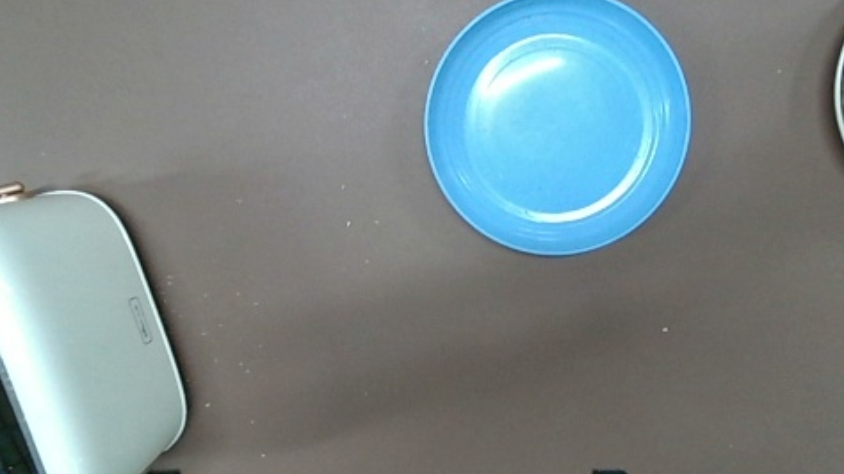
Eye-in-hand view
Input: Hit the blue plate at (559, 116) sideways toward the farthest side edge of the frame. Which way is that, right or left?
(a) right
(b) left
Output: b
Input: Reading the photo left to right like a line of English text, do you come to the toaster at (22, 296) after or before the photo's centre?
(a) before
(b) after
Output: a
